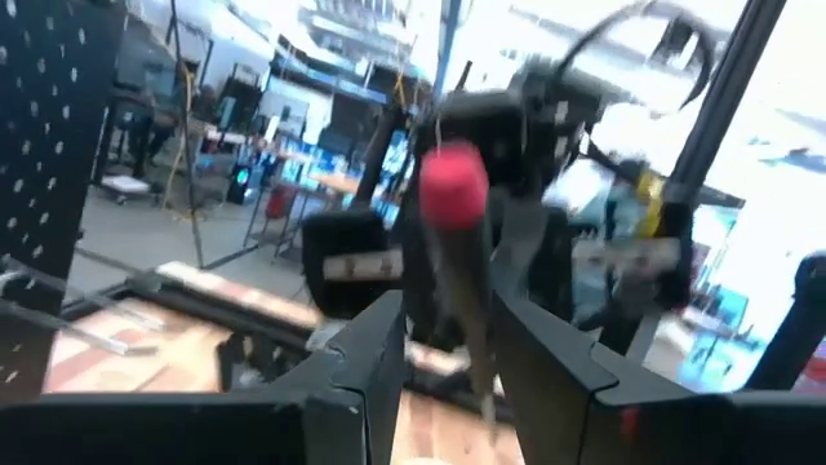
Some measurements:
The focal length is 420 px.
- Report fingertip-to-handle at (461,304) range. I need it in centimeters.
- 0.4 centimetres
